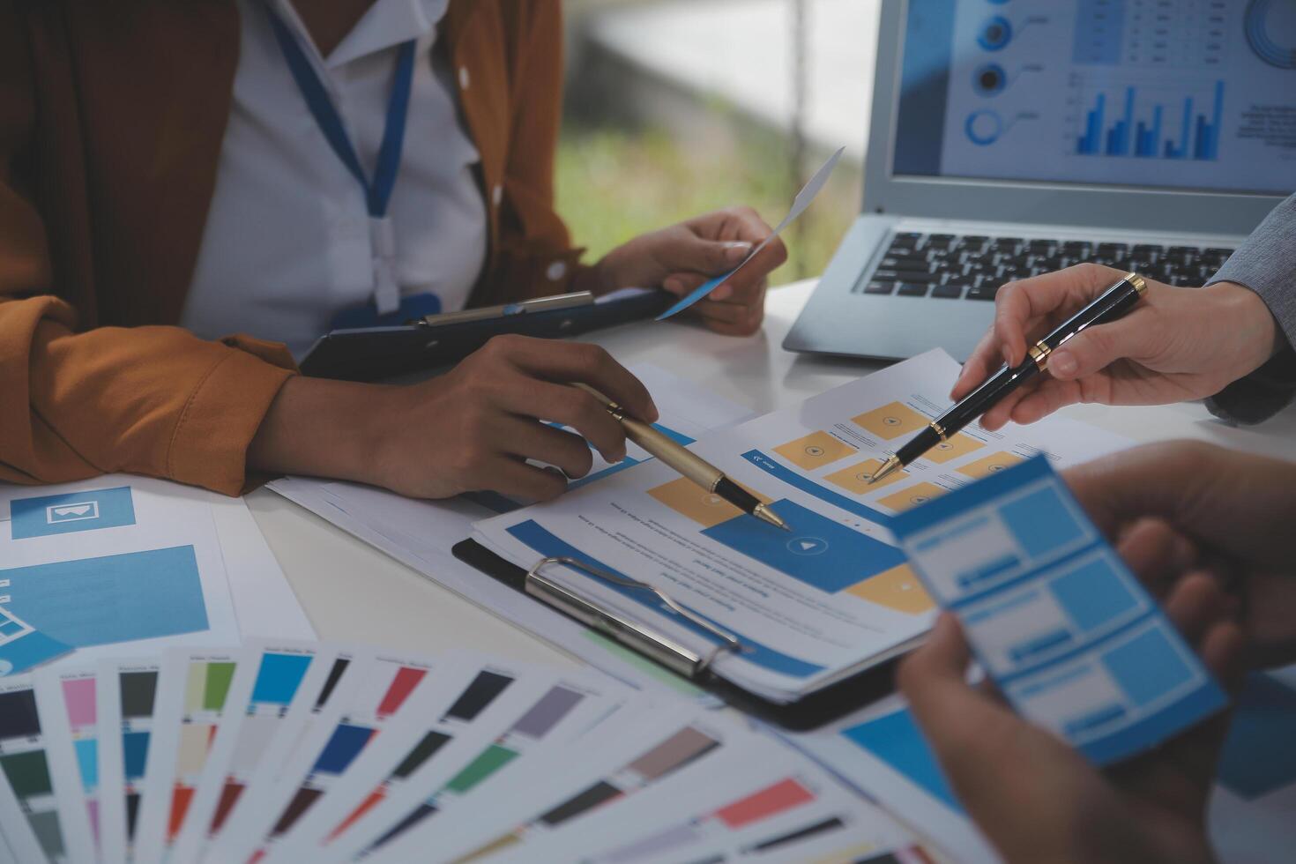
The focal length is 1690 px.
**Question:** Tell me the distance from the viewpoint to the laptop keyboard at x=1022, y=262. A rough figure will do.
**Answer:** 1066mm

**Question:** Find the real distance, not the image one, between the laptop keyboard at x=1022, y=262 and the metal clipboard clip at x=628, y=626. A rough figure will do.
**Answer:** 482mm

